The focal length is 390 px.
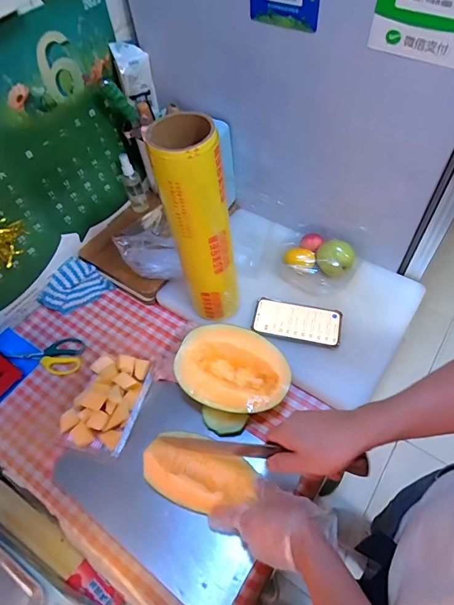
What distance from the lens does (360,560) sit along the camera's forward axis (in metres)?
1.180

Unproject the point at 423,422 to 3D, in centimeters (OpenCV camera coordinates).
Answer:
(20.5, 12.6, 40.3)

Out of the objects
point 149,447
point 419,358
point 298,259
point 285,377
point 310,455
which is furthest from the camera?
point 419,358

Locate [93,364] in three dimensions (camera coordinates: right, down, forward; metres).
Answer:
(-0.247, 0.116, 0.716)

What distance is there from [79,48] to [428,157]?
638 mm

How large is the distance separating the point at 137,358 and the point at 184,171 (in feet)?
1.245

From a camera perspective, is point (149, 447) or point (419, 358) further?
point (419, 358)

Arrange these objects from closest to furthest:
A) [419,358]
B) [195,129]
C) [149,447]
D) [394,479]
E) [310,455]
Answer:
1. [310,455]
2. [195,129]
3. [149,447]
4. [394,479]
5. [419,358]

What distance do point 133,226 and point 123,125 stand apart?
21.3cm

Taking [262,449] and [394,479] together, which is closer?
[262,449]

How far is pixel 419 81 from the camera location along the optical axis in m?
0.541

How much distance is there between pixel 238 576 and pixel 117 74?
888 mm

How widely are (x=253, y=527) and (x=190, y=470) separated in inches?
5.06

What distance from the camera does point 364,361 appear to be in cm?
68.2

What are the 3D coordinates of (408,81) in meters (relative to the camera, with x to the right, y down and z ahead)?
(0.261, -0.319, 0.556)

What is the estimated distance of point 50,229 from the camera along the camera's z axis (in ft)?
2.585

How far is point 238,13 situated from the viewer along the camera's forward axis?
67.0 cm

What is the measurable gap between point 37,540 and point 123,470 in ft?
0.932

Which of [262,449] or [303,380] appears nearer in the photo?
[262,449]

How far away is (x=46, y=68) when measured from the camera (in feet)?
2.150

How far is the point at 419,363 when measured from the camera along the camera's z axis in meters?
1.711

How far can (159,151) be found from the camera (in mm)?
456

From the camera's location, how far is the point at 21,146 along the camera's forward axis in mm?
680
